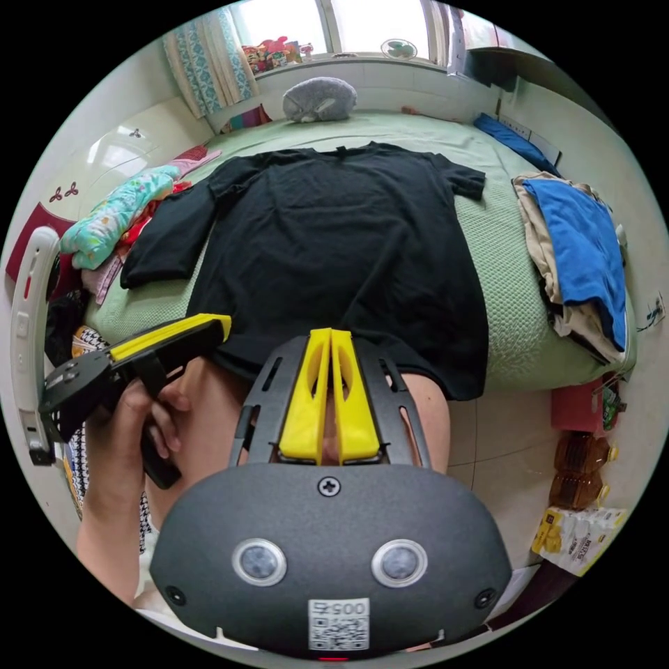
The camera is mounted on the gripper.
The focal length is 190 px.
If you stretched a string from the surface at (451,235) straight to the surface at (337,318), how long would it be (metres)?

The surface at (451,235) and the surface at (337,318) are 0.192 metres apart.

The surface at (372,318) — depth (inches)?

The surface at (372,318) is at a depth of 8.0 inches.

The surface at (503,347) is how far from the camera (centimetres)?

In camera coordinates, the surface at (503,347) has a depth of 18.3 centimetres.

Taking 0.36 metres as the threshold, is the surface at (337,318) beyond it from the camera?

no

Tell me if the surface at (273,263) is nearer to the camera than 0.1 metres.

no

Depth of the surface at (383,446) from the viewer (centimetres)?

Relative to the camera, the surface at (383,446) sits at a depth of 6.1 centimetres.

